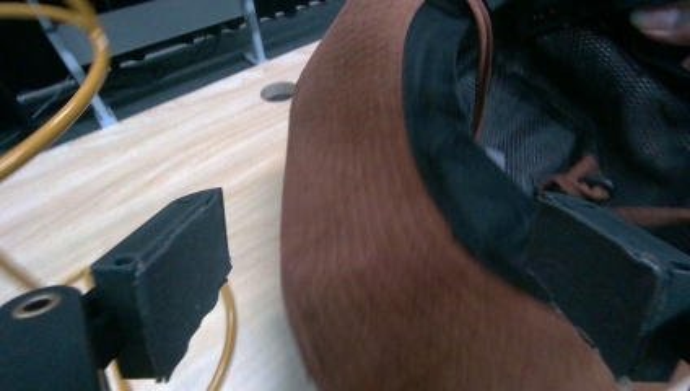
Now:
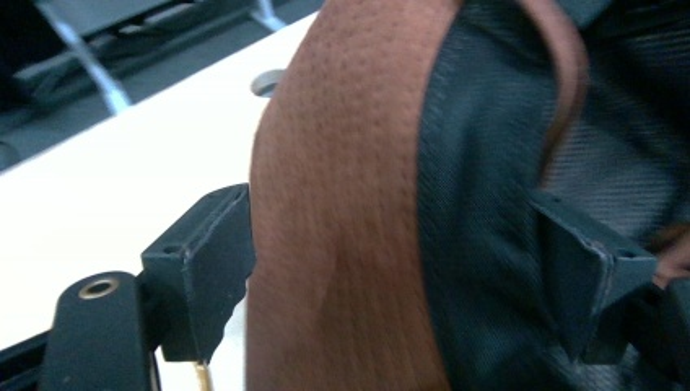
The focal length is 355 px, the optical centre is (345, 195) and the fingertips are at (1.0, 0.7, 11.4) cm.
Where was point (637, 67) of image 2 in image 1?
[544, 55]
